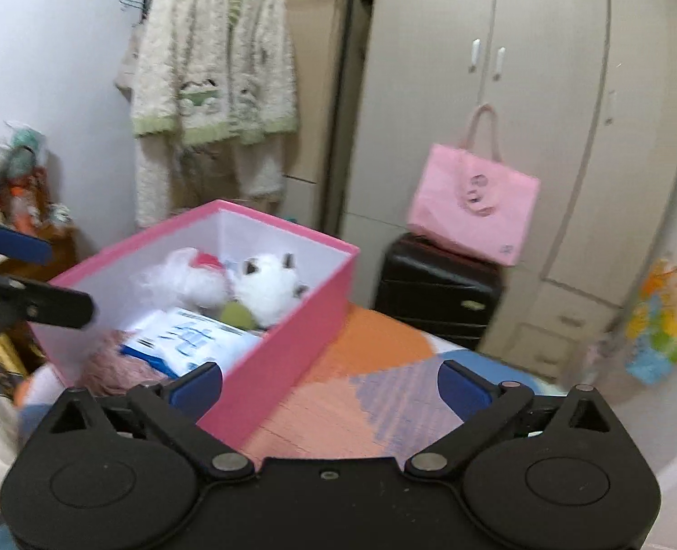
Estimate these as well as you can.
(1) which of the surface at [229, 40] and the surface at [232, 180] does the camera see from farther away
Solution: The surface at [232, 180], it's more distant.
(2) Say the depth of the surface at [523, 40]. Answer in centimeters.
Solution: About 65.3 cm from the camera.
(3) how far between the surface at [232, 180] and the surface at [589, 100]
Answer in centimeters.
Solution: About 132.1 cm.
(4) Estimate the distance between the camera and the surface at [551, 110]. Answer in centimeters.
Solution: It's roughly 71.6 cm from the lens.
